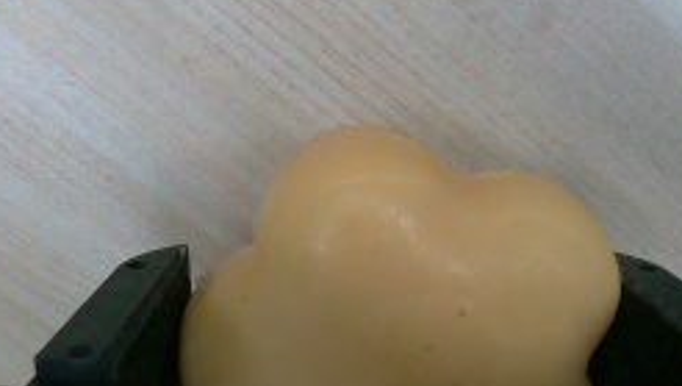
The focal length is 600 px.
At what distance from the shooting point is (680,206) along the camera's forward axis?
0.119m

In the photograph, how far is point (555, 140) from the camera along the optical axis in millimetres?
116

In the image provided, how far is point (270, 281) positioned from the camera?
76mm

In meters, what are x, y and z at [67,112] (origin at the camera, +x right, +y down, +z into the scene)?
(-0.051, -0.015, 0.113)

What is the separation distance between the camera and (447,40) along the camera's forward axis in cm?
11.3

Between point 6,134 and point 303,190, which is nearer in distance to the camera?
point 303,190

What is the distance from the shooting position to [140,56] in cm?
11.2

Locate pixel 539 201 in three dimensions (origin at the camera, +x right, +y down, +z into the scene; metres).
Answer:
(0.026, 0.001, 0.080)

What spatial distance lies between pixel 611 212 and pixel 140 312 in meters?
0.091

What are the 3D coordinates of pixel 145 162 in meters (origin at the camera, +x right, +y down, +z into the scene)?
(-0.037, -0.006, 0.115)

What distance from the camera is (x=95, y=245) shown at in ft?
0.385

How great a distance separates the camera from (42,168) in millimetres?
115

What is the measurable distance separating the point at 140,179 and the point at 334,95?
40 mm

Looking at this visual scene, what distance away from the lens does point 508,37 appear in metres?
0.113

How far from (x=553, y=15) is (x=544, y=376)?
0.067m

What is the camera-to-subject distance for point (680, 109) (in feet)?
0.380

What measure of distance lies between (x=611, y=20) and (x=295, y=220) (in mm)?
75

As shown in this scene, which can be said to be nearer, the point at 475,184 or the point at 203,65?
the point at 475,184

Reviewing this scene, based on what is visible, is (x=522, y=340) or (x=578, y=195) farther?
(x=578, y=195)

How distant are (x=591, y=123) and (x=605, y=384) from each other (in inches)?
2.02

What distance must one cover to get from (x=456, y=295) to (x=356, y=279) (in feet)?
0.041
